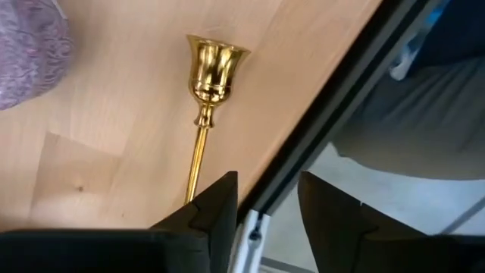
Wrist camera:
Seen from the camera, would moving leftward make the gripper's sideways miss of the black frame rail seen at <333, 98> worse? Yes
Which half, bottom or top, does the black frame rail seen at <333, 98> occupy after the frame is given a three-quarter turn anticlockwise? Bottom
